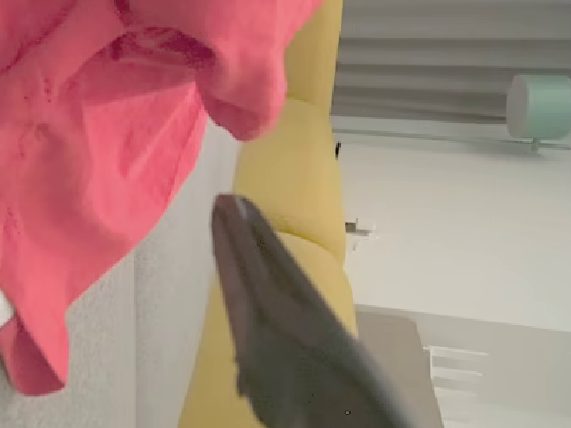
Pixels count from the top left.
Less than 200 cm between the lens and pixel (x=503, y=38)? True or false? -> false
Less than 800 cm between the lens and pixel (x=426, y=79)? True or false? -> true
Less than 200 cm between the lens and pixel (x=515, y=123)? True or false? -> false
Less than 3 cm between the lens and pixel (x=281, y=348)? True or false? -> false
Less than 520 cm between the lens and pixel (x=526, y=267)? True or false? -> true
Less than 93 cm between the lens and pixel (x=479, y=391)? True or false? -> false
